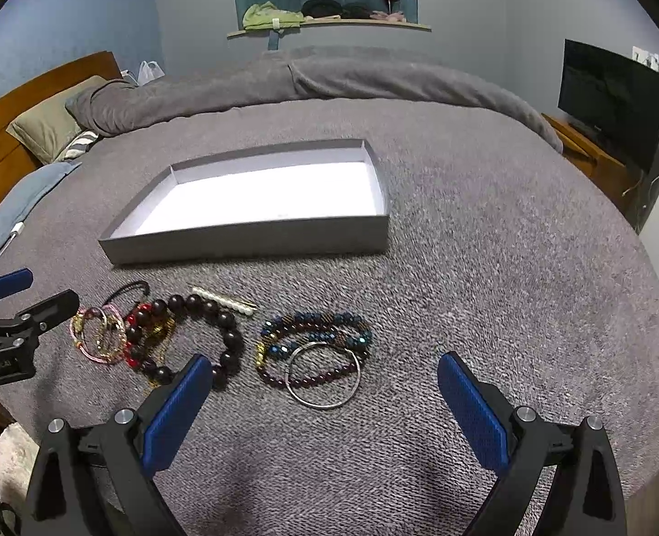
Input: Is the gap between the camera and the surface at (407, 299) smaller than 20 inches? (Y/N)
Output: Y
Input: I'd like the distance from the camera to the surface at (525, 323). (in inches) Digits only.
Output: 7.2
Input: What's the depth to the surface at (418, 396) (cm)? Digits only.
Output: 16.3
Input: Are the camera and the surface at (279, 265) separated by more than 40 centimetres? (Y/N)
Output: N
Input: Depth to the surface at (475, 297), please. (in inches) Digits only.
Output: 7.8
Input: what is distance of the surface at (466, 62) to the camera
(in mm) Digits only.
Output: 1668
